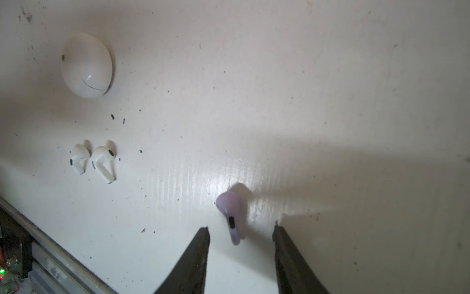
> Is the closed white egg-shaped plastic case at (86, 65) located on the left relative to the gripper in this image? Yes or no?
yes
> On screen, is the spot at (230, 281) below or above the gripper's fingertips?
below
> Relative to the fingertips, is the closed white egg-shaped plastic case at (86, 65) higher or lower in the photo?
higher
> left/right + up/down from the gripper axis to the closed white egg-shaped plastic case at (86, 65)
0.12 m to the left and 0.08 m up
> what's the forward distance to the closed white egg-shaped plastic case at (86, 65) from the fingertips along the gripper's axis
roughly 0.08 m
